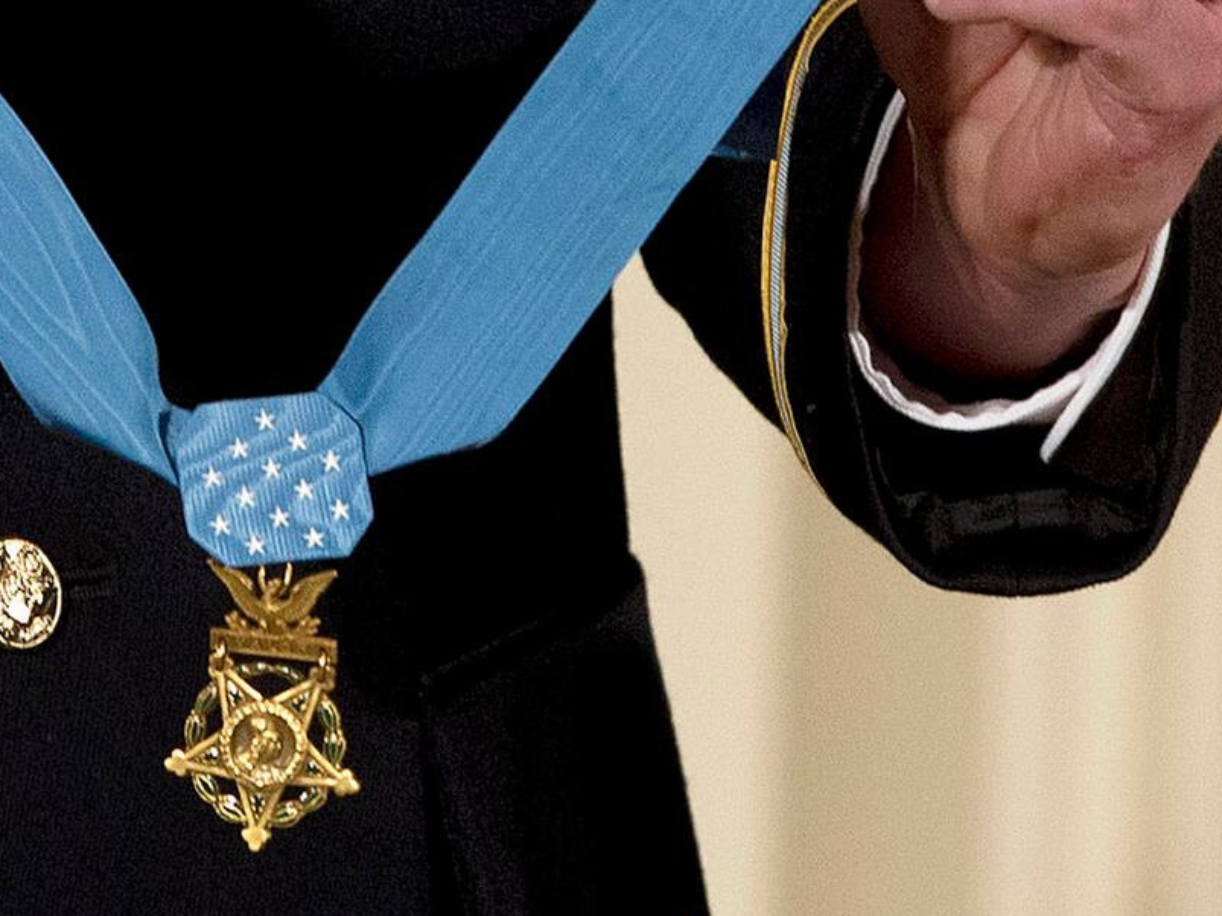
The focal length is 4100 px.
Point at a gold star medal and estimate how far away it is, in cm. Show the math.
Location: (273, 617)
Endpoints: (264, 845), (273, 399)
Size in pixels = sqrt((273 - 264)^2 + (845 - 399)^2) = 446 px
Actual size ≈ 9.0 cm
Depth = focal length * actual size / size in pixels = 4100 * 9.0 / 446 = 82.7 cm
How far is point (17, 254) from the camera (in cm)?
77.3
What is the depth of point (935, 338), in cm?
83.9
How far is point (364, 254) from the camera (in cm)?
86.1
